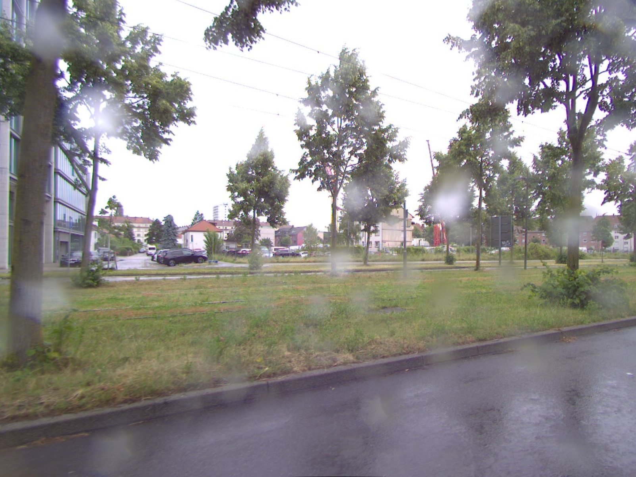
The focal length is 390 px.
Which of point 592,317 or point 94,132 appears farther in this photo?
point 94,132

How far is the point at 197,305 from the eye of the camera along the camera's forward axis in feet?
25.8

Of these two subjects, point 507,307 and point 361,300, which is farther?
point 361,300

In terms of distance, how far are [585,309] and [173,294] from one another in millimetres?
8892

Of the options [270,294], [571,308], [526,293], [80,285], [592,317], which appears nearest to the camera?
[592,317]

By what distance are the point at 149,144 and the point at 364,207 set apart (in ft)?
69.0

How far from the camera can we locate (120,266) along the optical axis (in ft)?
78.5

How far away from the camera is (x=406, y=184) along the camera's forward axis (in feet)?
109

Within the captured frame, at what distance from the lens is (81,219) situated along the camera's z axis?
1397cm

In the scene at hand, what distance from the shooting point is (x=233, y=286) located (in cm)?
1109

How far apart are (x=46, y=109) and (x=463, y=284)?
11321 mm

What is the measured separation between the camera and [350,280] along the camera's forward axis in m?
13.8

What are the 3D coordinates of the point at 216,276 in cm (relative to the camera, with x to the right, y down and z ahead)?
(-376, 137, 1473)

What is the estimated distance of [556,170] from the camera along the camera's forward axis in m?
26.8

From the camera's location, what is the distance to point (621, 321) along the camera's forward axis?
7.09 meters

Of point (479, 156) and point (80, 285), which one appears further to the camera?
point (479, 156)

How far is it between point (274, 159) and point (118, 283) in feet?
60.7

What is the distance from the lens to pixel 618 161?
106ft

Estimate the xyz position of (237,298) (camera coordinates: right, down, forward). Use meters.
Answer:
(-1.79, 1.30, 8.89)

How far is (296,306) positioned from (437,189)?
32623 millimetres

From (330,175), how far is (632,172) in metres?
28.0

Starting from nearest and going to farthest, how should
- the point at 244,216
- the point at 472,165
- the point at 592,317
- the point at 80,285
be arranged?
the point at 592,317
the point at 80,285
the point at 472,165
the point at 244,216

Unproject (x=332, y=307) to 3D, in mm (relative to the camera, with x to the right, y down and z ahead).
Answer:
(299, 1346, 7983)
